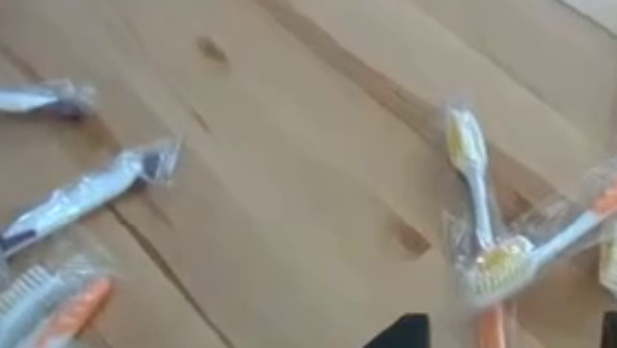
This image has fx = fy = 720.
Is the spot at [56, 296] further back in the scene than the spot at [126, 131]?
[A] Yes
[B] No

B

camera to the spot at [179, 263] distance pls
[A] 12 in
[B] 19 in

A

Report the depth value at the spot at [444, 38].
[A] 62 in
[B] 7 in
[C] 14 in
[D] 29 in

C

How far do you reckon the spot at [444, 38] is from the spot at [56, 296]?
[A] 8 in
[B] 5 in
[C] 12 in

A

From where this photo was taken, how far away is the spot at [488, 104]?
[A] 13 in
[B] 23 in

A

How far away does the spot at [1, 278] sit from the point where this was shot?
[A] 12 in
[B] 24 in

A

Depth to the spot at [362, 84], please.
[A] 14 in
[B] 23 in

A

